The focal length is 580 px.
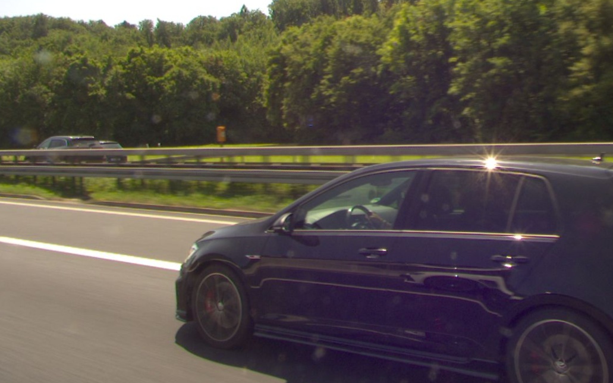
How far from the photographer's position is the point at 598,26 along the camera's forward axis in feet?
93.3

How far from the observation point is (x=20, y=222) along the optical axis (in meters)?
13.7

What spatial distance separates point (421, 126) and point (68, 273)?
126ft

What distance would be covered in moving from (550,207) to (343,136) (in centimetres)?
4988

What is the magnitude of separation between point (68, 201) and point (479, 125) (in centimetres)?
2701

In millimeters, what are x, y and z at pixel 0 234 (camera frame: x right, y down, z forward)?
(-5384, 699, 11700)

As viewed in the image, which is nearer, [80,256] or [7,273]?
[7,273]

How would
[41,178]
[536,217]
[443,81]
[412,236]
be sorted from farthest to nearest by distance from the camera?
[443,81] → [41,178] → [412,236] → [536,217]

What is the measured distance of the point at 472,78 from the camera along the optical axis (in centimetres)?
3523

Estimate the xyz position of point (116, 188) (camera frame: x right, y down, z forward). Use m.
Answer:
(-5.97, -0.15, 20.16)

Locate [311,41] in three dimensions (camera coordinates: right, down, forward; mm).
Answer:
(540, -13749, 55502)

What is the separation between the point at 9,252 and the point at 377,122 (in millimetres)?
43223

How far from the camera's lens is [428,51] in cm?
4106

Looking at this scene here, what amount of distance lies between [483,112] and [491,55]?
475cm

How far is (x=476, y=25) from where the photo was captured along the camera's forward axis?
3541cm

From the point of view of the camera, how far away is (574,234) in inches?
150

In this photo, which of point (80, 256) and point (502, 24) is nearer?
point (80, 256)

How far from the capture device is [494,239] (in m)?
3.88

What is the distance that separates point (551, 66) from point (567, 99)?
2798 millimetres

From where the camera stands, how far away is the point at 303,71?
54408mm

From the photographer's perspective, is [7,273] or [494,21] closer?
[7,273]

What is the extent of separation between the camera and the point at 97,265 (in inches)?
331

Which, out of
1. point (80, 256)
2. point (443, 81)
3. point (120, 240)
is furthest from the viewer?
point (443, 81)
